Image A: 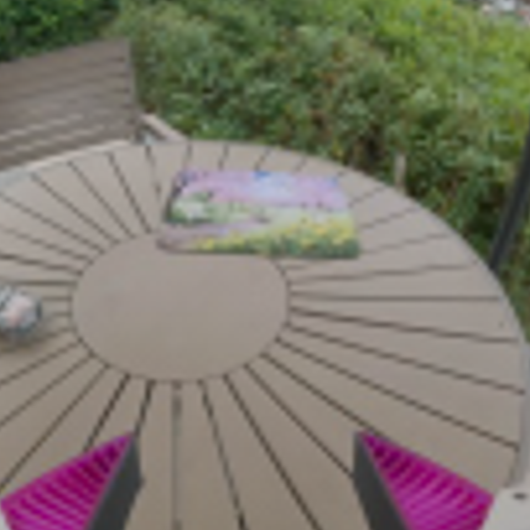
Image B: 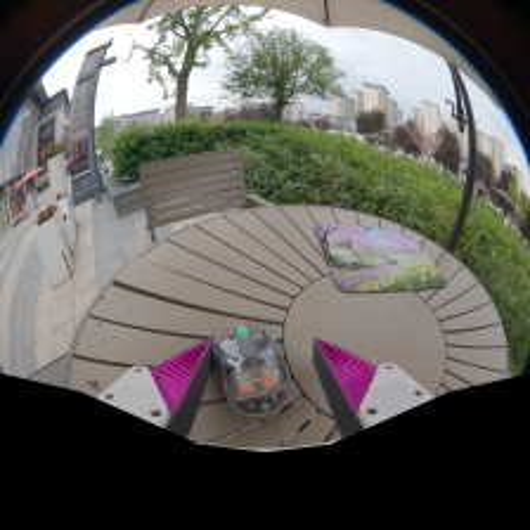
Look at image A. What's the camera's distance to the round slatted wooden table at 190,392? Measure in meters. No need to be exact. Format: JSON {"result_m": 0.4}
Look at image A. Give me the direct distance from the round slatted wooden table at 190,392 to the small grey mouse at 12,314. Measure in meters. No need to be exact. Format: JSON {"result_m": 0.2}
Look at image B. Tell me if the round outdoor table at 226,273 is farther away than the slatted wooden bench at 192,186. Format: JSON {"result": false}
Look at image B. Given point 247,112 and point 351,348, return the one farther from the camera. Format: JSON {"result": "point 247,112"}
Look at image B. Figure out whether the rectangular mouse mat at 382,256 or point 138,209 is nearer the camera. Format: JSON {"result": "rectangular mouse mat at 382,256"}
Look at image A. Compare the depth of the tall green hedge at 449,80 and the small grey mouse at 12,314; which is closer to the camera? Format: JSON {"result": "small grey mouse"}
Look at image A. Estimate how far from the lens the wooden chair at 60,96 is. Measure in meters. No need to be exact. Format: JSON {"result_m": 1.1}
